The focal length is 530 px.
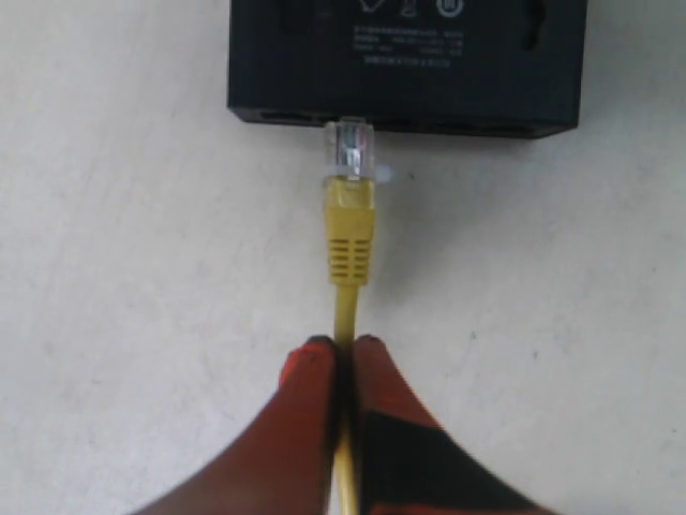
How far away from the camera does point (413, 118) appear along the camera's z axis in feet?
0.393

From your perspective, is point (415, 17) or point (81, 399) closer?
point (415, 17)

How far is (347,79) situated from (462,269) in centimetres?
6.2

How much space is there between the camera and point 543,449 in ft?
0.496

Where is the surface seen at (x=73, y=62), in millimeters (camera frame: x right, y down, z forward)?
(-71, -45, 141)

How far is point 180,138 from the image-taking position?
0.469 ft

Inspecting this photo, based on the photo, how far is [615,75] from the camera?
146 mm

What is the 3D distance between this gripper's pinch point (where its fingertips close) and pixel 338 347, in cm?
1.4

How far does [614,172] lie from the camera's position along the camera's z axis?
14.7cm

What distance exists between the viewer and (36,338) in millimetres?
145

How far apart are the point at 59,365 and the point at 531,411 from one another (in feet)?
0.431

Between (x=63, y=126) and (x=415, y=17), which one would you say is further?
(x=63, y=126)

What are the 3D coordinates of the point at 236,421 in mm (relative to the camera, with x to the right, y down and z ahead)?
(-29, 52, 148)

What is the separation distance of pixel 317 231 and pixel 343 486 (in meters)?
0.065

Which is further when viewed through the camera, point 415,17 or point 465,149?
point 465,149

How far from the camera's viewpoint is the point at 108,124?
5.60 inches

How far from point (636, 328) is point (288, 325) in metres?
0.098

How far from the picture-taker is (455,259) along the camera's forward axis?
14.7 cm

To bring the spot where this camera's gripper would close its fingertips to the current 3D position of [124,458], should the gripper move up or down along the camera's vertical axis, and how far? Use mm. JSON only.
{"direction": "down", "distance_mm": 30}

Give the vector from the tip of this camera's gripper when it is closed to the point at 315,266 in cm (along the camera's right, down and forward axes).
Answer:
(-0.9, -2.3, 2.7)

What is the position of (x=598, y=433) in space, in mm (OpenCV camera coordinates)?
(73, 57, 152)

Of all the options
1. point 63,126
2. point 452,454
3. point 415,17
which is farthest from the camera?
point 63,126

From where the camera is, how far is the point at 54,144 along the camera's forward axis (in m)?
0.142

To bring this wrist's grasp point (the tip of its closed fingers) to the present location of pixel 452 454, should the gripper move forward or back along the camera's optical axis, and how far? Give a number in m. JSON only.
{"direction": "back", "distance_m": 0.046}

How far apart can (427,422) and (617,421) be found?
9.8cm

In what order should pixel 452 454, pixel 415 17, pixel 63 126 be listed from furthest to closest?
pixel 63 126 > pixel 415 17 > pixel 452 454
